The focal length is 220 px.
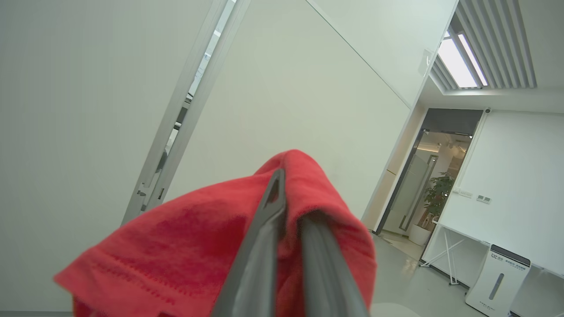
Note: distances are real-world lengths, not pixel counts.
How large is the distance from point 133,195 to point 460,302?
3.070 meters

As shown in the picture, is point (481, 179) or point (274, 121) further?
point (481, 179)

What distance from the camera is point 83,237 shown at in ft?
1.832

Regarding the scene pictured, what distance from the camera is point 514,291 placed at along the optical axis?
1.962m

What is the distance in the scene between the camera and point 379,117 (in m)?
1.027

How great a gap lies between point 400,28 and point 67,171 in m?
1.314

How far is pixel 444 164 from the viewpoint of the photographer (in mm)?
3669

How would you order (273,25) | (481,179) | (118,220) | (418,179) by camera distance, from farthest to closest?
1. (418,179)
2. (481,179)
3. (273,25)
4. (118,220)

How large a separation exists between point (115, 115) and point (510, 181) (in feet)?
12.300

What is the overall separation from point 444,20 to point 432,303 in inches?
89.07

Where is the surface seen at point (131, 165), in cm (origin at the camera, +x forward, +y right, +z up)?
(58.0, -40.7, -2.1)

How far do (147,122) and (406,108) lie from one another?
3.801ft

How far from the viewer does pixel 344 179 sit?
100.4 centimetres

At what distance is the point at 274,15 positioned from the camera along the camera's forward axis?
26.53 inches

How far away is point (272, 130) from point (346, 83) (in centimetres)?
38.2

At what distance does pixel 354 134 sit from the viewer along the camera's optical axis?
966 millimetres

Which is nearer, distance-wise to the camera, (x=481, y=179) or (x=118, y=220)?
(x=118, y=220)

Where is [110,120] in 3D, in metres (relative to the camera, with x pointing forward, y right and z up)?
(0.534, -0.432, 0.094)

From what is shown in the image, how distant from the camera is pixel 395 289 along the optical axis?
1.898 meters

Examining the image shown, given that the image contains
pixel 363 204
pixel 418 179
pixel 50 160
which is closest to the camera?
pixel 50 160

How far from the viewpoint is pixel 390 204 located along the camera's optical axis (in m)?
3.839

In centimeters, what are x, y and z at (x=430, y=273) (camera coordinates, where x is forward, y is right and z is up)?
(266.6, 187.6, -146.0)

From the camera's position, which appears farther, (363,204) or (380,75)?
(363,204)
